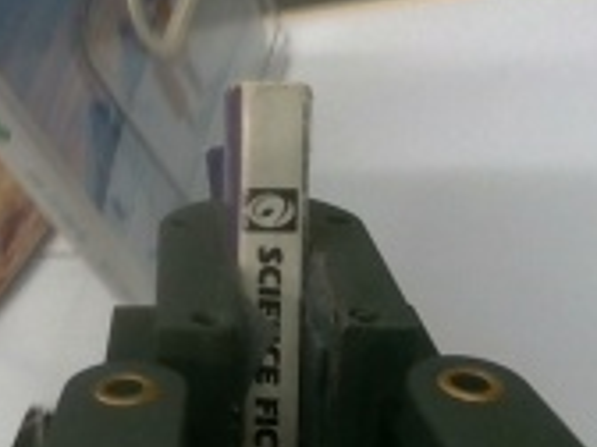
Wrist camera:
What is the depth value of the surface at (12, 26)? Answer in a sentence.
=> Measured from the camera, the surface at (12, 26) is 8.5 inches away.
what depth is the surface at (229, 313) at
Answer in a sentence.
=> In this image, the depth of the surface at (229, 313) is roughly 3.1 inches.
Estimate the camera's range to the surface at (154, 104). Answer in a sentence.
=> Seen from the camera, the surface at (154, 104) lies at a depth of 11.8 inches.
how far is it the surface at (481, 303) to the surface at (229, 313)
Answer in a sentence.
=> The 3D distance between the surface at (481, 303) and the surface at (229, 313) comes to 9.4 inches.
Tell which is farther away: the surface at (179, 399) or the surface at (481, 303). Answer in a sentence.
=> Of the surface at (179, 399) and the surface at (481, 303), the more distant from the viewpoint is the surface at (481, 303).
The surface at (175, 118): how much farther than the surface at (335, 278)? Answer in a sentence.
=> The camera's distance to the surface at (175, 118) is greater than its distance to the surface at (335, 278) by 9.1 inches.
